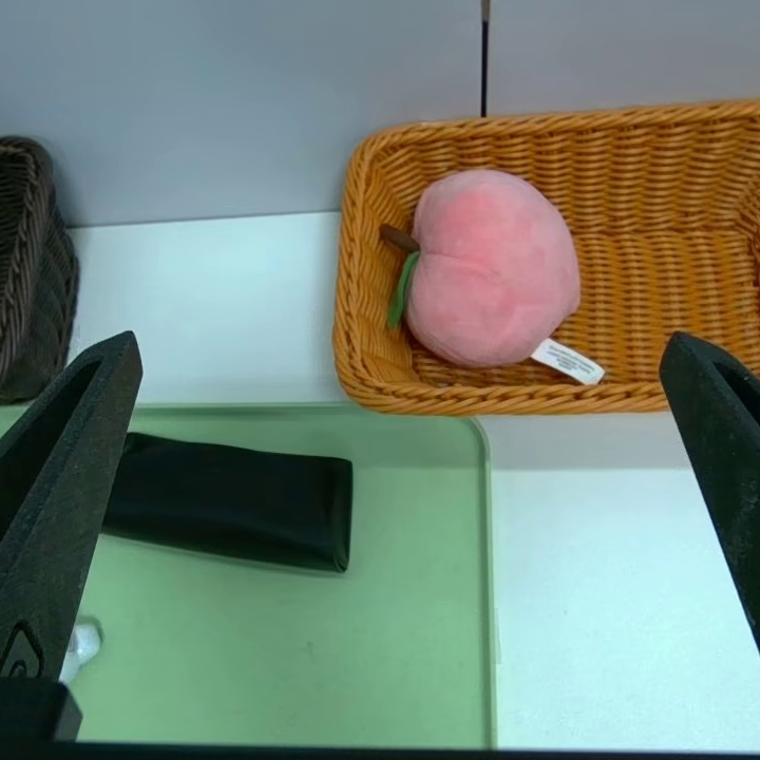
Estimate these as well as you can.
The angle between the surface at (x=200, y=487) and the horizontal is 6°.
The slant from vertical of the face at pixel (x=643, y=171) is 19°.
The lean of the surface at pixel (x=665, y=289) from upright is 88°.
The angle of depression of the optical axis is 65°.
